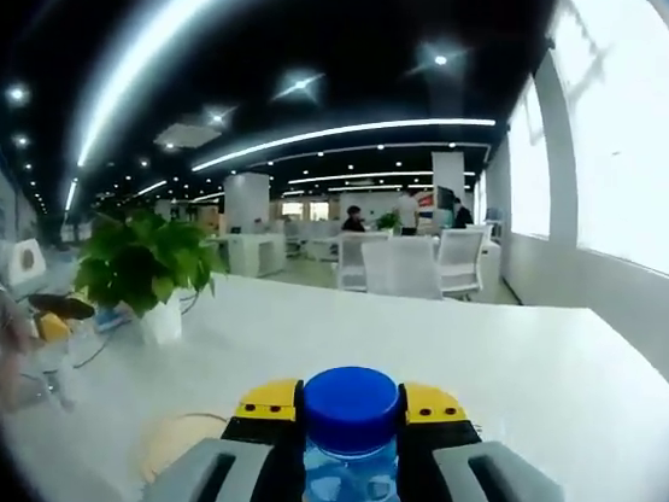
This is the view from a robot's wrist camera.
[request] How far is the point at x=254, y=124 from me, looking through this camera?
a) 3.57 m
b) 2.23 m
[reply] a
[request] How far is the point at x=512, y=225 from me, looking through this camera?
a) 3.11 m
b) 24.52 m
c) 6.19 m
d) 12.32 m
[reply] a
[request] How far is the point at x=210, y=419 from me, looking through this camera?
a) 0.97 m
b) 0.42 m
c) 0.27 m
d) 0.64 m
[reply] c
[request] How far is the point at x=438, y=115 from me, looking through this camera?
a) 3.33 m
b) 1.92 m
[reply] a
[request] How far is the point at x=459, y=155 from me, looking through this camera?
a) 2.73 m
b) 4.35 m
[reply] b
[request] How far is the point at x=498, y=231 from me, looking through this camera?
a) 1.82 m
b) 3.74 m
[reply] b
